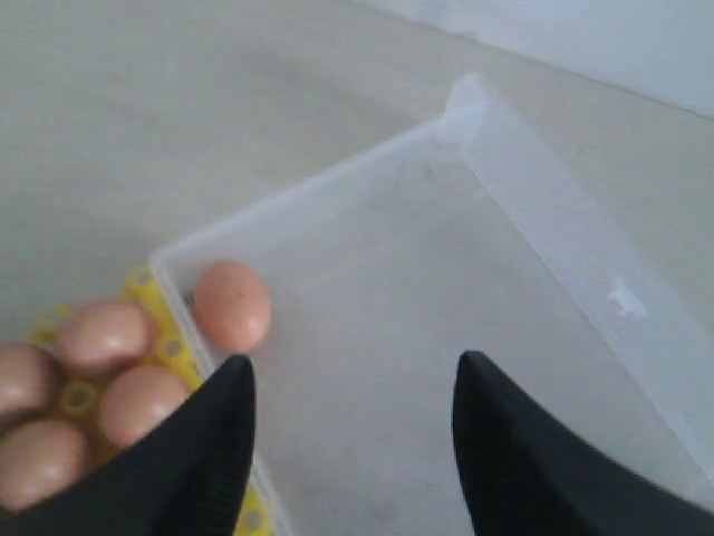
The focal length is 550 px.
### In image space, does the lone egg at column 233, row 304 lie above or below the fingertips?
above

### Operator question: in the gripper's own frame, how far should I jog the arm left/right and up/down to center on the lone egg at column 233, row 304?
2.6 inches to the left, 2.6 inches down

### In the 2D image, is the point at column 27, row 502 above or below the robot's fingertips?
below

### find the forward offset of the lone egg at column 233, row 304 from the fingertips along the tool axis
6.9 inches

